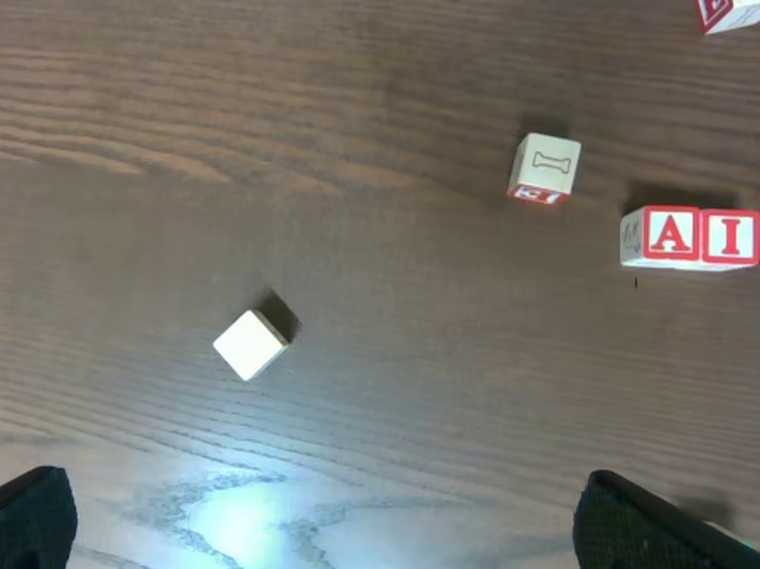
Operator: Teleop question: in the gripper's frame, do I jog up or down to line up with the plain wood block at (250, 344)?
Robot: Down.
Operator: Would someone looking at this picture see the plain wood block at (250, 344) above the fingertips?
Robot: Yes.
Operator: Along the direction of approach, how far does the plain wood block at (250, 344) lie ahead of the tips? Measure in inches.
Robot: 8.0 inches.
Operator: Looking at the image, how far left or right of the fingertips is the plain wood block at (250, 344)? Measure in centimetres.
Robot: Left: 4.0 centimetres.
